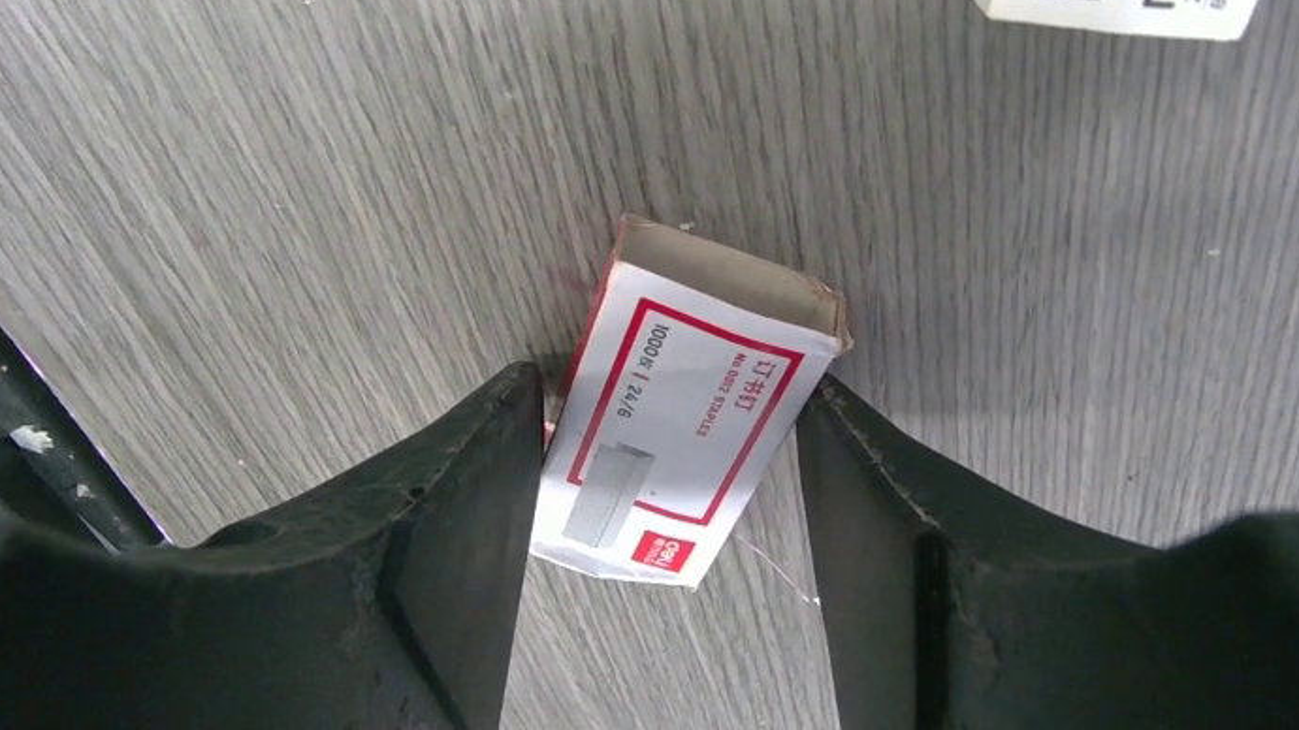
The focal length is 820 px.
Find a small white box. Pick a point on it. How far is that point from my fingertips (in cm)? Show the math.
Where the fingertips would meet: at (666, 387), depth ≈ 14.9 cm
Small white box: at (712, 345), depth ≈ 12.6 cm
Ahead = object depth - fingertip depth = 12.6 - 14.9 = -2.3 cm
Right of the fingertips ≈ 0.8 cm
Down from the fingertips ≈ -0.9 cm
Straight-line distance = sqrt(ahead^2 + right^2 + down^2) = sqrt((-2.3)^2 + 0.8^2 + (-0.9)^2) = 2.6 cm
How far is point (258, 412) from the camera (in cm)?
16.2
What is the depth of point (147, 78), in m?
0.124
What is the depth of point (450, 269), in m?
0.140
